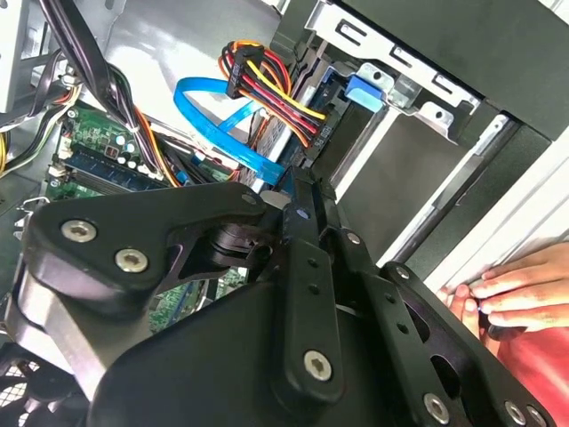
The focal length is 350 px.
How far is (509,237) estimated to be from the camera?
40.3cm

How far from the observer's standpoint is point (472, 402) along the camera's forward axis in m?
0.086

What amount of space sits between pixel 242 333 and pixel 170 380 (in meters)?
0.018

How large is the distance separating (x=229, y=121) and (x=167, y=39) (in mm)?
100

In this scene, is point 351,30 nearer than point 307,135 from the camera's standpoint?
Yes

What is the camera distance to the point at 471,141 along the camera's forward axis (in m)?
0.159

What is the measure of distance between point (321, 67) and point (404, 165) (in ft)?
0.337

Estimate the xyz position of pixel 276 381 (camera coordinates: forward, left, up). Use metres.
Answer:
(0.064, 0.001, -0.031)

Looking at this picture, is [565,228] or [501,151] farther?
[565,228]

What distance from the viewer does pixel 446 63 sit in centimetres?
13.9

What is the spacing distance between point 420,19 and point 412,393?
0.127m

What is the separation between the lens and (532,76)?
143 millimetres

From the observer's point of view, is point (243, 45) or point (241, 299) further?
point (243, 45)

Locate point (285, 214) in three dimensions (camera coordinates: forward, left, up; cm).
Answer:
(11.9, -0.1, -0.1)

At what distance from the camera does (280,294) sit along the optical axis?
0.083m

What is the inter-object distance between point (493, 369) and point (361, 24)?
0.124 meters

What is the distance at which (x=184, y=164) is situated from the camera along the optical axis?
0.267 meters

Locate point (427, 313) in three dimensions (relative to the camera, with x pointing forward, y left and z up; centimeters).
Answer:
(10.9, -4.5, -3.2)

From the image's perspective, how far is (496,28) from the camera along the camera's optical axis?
0.133m

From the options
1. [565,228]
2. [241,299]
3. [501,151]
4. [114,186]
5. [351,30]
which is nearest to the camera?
[241,299]

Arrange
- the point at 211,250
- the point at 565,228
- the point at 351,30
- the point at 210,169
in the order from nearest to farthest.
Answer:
the point at 211,250, the point at 351,30, the point at 210,169, the point at 565,228

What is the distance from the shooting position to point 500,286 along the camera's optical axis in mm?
395

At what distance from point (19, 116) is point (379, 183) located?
24.9 centimetres
